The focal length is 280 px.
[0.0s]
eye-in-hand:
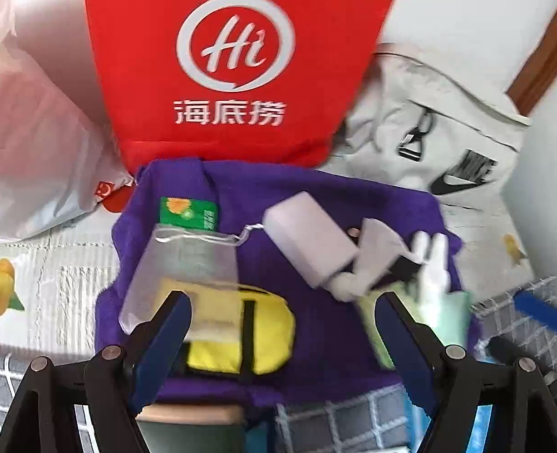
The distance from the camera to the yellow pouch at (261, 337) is 20 cm.
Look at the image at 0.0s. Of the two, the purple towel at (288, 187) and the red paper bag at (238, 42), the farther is the purple towel.
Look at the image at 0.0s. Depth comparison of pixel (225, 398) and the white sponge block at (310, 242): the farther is the white sponge block at (310, 242).
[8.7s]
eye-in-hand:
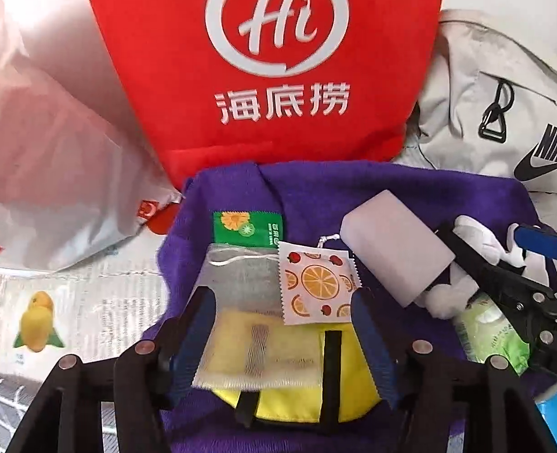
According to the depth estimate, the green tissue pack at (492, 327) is 15 cm from the camera.
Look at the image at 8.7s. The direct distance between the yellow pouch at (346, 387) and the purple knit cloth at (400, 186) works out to 17 cm.
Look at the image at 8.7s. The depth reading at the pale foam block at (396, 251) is 18 cm.
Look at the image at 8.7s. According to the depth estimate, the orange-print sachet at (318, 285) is 19 cm from the camera.
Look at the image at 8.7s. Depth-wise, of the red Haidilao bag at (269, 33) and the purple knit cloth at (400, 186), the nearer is the red Haidilao bag.
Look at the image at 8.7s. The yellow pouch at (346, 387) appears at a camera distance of 14 cm.
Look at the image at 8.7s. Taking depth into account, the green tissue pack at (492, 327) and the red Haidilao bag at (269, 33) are 25 cm apart.
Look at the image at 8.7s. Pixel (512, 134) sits 19 cm from the camera.
